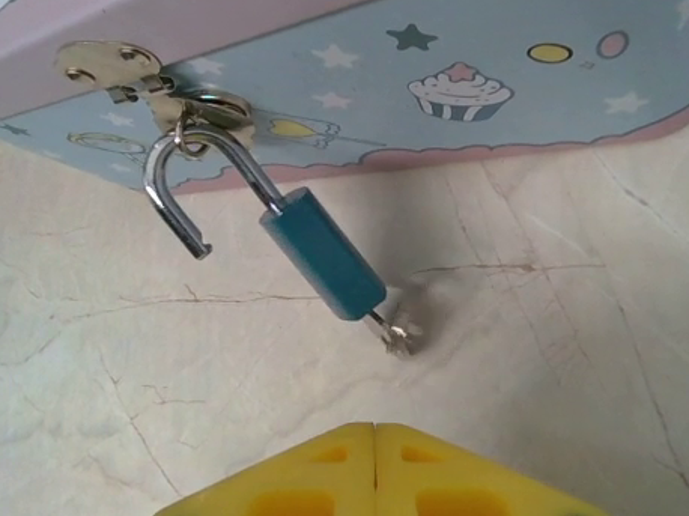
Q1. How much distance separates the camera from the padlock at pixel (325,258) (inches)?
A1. Around 4 in

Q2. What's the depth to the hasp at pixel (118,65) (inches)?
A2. Around 4 in

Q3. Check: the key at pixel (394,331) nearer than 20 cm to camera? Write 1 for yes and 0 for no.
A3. 1

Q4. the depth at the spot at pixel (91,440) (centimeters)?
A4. Around 18 cm

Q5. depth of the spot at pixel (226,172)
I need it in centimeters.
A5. Around 16 cm

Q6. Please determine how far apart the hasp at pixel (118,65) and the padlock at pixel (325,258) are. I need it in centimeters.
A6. Around 5 cm

